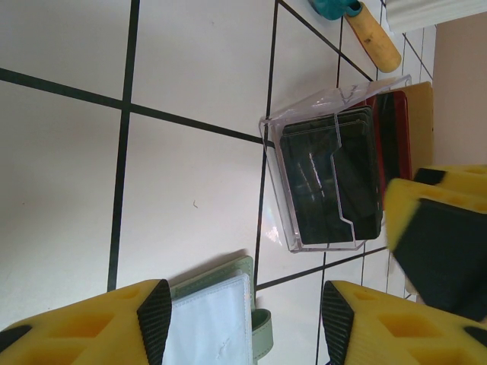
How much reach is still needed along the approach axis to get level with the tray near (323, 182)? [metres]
~0.120 metres
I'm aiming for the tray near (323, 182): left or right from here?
right
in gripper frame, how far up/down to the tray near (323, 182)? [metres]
0.020 metres down
